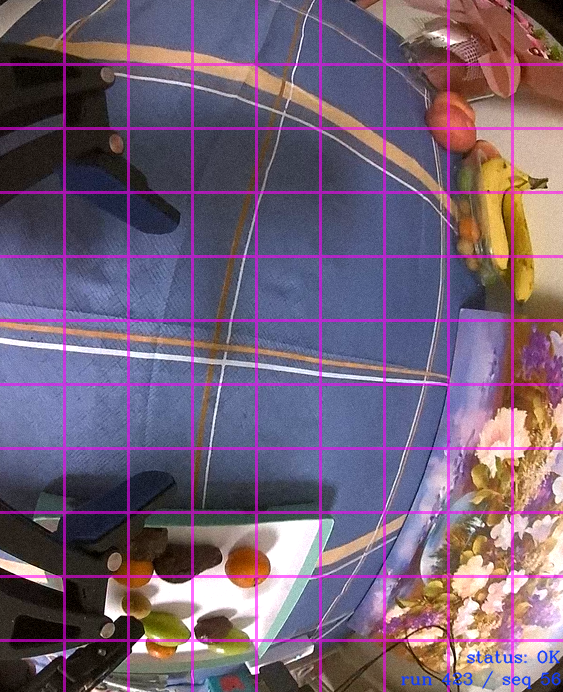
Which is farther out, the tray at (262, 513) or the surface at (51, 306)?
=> the tray at (262, 513)
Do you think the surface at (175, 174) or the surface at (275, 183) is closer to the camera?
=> the surface at (175, 174)
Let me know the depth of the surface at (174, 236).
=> around 6.0 inches
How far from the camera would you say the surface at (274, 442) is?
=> around 7.9 inches
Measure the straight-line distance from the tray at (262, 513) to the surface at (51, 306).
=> around 7.9 inches
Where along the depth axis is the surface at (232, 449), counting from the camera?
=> around 7.3 inches
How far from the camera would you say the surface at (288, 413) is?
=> around 8.0 inches
